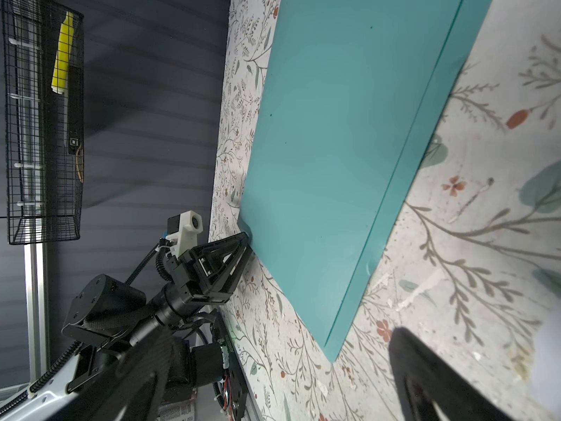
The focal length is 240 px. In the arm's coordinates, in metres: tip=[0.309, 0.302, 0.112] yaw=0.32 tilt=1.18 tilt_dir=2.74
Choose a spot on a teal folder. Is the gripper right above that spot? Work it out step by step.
Teal folder: at (366, 62)
Going straight down, the gripper lands at: (424, 310)
Gap right in the image ≈ -0.021 m
Gap up in the image ≈ 0.171 m
Image right, in the arm's axes = (cos(yaw), sin(yaw)) = (cos(0.32), sin(0.32)) = (0.949, 0.315)
Image up, in the arm's axes = (-sin(yaw), cos(yaw)) = (-0.315, 0.949)
Move = gap right * image right + gap up * image up = -0.021 * (0.949, 0.315) + 0.171 * (-0.315, 0.949) = (-0.074, 0.156) m
Goal = tip + move = (0.309, 0.302) + (-0.074, 0.156) = (0.235, 0.458) m
Distance to move = sqrt((-0.074)^2 + 0.156^2) = 0.173 m
Lined up (within 0.02 m)? 0.173 >= 0.02, so no
